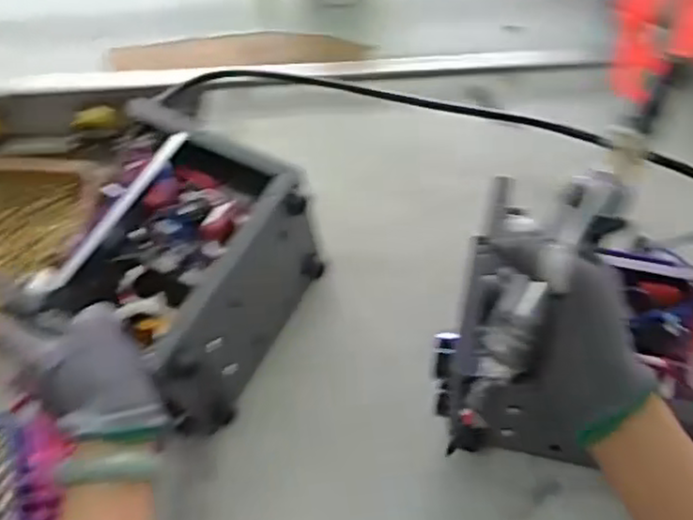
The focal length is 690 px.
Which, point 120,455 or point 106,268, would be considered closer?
point 120,455

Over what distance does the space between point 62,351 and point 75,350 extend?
1.4cm

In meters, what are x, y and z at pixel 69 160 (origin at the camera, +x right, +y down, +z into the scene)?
(-0.327, -0.118, 0.862)

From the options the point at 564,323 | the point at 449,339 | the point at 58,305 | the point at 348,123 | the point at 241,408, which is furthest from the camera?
the point at 348,123

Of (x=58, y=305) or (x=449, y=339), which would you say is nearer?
(x=449, y=339)

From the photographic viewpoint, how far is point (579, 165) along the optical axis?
69.0 cm

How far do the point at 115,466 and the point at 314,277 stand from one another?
282mm

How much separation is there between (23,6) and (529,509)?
1.256 meters

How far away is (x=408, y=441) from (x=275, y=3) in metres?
0.511

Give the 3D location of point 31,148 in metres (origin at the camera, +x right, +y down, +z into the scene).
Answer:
(-0.378, -0.133, 0.879)

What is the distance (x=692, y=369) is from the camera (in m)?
0.496

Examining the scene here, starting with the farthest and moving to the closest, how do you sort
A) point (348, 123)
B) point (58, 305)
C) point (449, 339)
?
point (348, 123), point (58, 305), point (449, 339)

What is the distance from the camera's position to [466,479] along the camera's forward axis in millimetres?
597

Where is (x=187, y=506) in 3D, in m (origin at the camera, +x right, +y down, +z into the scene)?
(-0.136, 0.212, 0.598)

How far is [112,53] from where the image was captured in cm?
89.1

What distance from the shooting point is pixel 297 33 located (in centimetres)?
84.7

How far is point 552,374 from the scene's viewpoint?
0.437 meters

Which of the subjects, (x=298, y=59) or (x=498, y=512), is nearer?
(x=498, y=512)

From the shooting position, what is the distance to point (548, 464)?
0.568m

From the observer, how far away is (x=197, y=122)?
2.751ft

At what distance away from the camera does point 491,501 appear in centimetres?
58.3

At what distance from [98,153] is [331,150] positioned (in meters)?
0.278

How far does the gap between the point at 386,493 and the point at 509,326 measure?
24.6 cm
